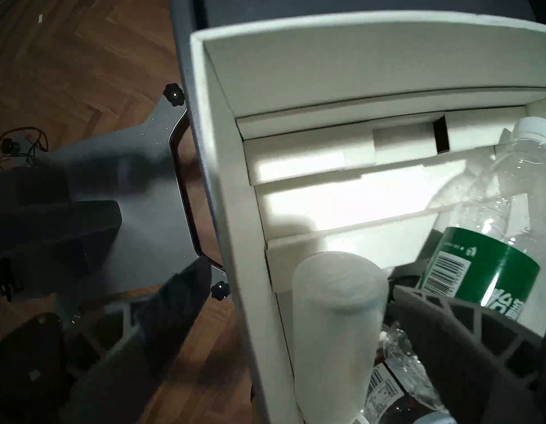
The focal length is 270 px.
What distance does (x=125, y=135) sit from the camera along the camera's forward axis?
2.987 ft

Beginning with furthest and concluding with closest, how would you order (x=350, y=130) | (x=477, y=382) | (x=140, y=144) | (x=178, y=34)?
1. (x=140, y=144)
2. (x=350, y=130)
3. (x=178, y=34)
4. (x=477, y=382)

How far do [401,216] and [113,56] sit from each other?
1232 mm

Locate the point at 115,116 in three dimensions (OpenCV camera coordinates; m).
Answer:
(-0.600, -0.357, 1.004)

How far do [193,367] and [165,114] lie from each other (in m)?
0.966

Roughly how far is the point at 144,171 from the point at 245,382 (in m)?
0.904

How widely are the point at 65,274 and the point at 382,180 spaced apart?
3.431ft

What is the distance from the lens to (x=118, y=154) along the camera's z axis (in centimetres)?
91.5

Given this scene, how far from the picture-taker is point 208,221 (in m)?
1.032

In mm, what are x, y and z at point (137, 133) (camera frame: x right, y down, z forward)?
(-461, -263, 910)

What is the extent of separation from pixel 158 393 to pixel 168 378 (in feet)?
0.325

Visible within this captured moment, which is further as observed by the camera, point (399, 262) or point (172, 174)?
point (172, 174)

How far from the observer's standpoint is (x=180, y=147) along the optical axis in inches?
39.89

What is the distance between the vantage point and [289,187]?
198mm

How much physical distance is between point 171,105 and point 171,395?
113.7 centimetres

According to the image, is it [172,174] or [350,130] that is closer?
[350,130]

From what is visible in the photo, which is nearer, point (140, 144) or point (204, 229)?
point (140, 144)

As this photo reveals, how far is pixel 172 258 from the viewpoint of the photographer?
94.3cm

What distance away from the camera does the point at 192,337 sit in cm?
106.1

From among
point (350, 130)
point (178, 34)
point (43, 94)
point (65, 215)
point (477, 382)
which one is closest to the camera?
point (477, 382)

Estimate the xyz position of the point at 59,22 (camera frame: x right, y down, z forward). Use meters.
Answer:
(-0.937, -0.805, 0.968)

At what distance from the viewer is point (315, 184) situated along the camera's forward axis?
19.9cm

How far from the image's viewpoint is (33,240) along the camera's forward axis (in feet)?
1.717
